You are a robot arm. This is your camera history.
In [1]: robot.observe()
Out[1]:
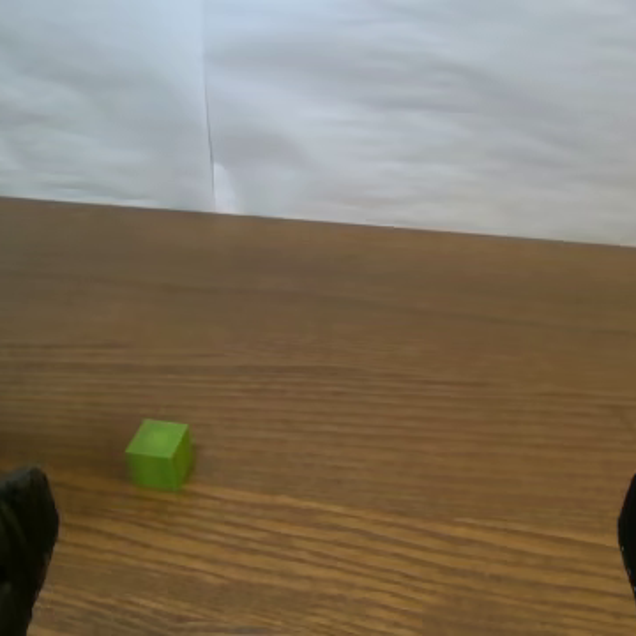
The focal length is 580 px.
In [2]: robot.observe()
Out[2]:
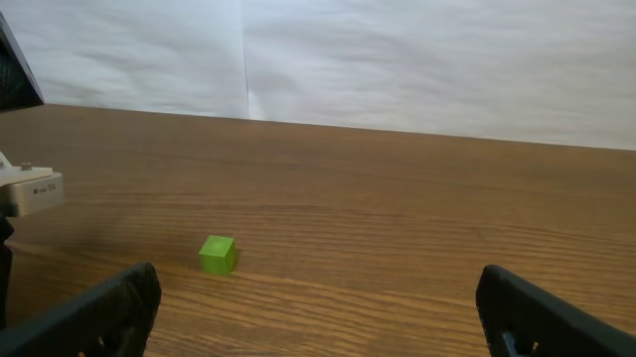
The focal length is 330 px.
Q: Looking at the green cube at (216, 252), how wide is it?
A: About 4 cm
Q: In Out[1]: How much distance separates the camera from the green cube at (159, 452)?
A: About 30 cm
